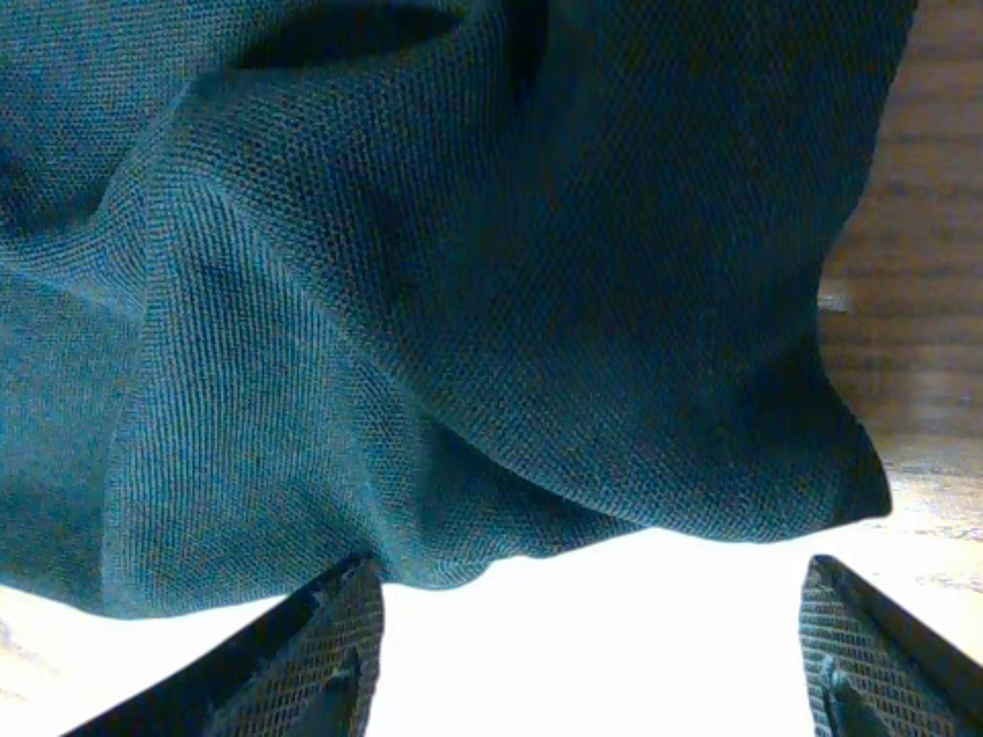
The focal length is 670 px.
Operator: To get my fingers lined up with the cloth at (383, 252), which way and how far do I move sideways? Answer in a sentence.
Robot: For the fingers to line up with the cloth, the hand should shift 0.025 m left.
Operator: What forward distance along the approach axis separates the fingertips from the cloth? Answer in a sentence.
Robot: Along the tool axis, the cloth sits beyond the tool tip by 0.008 m.
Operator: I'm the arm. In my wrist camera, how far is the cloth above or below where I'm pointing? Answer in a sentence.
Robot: From the hand camera's perspective, the cloth is offset from the gripper centerline by 0.050 m up.
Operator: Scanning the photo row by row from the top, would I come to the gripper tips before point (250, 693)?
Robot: Yes.
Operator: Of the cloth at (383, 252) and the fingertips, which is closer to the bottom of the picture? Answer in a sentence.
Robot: The fingertips are closer to the bottom edge than the cloth at (383, 252).
